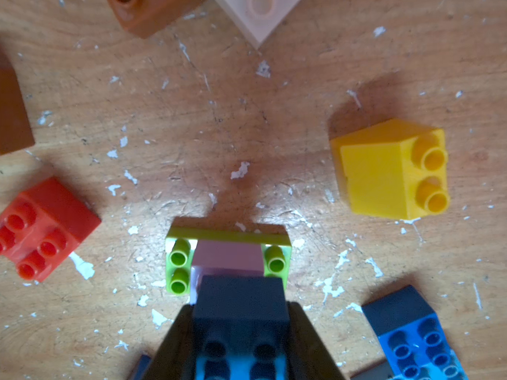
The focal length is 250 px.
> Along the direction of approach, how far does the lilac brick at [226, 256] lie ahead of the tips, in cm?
2.2 centimetres
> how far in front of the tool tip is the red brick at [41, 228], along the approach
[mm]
25 millimetres
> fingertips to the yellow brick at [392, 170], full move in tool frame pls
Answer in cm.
Right 5.8 centimetres, up 4.6 centimetres, forward 2.5 centimetres
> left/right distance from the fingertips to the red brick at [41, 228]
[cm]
Left 9.0 centimetres
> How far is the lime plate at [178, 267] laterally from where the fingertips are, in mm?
Left 33 millimetres
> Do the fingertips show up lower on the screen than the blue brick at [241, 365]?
No
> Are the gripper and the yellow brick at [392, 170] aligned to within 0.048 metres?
No
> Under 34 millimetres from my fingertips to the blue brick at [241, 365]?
Yes
